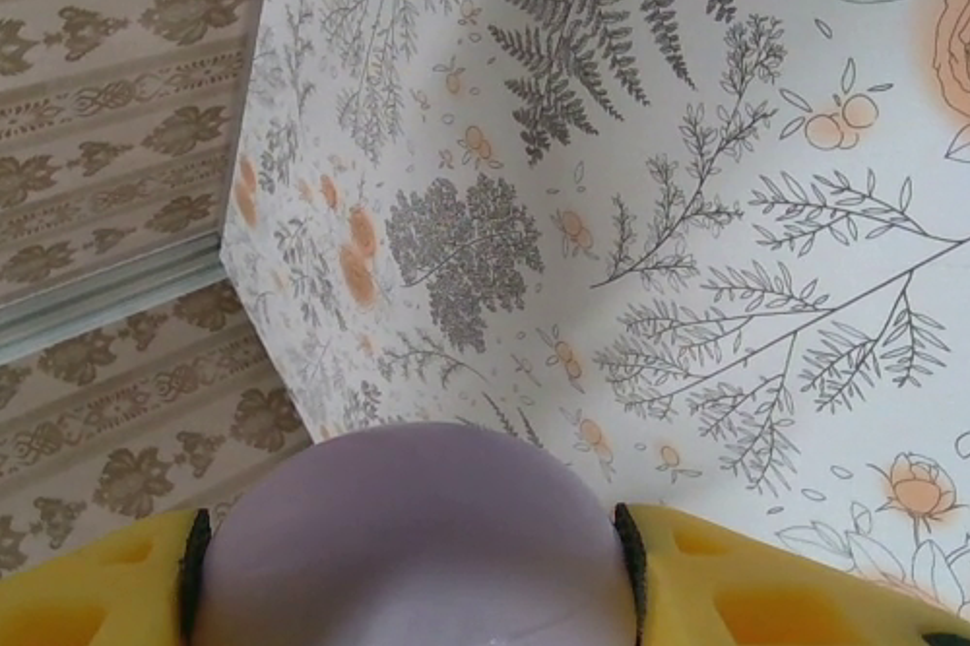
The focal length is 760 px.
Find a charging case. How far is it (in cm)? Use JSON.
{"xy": [416, 612], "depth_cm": 7.5}
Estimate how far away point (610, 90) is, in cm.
24.4
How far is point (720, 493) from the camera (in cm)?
26.8
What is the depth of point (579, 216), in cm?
27.9
